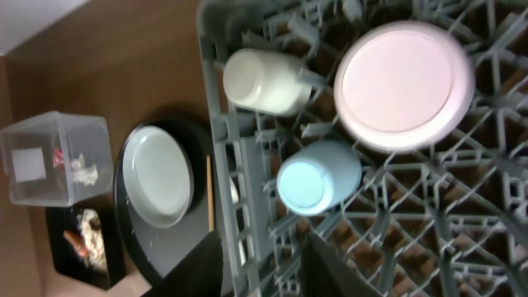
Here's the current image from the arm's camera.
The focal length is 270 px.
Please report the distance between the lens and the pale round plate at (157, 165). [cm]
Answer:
~51.3 cm
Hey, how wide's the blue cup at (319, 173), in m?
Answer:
~0.061 m
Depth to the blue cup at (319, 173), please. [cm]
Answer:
~23.9 cm
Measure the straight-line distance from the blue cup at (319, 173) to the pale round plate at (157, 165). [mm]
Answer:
~372 mm
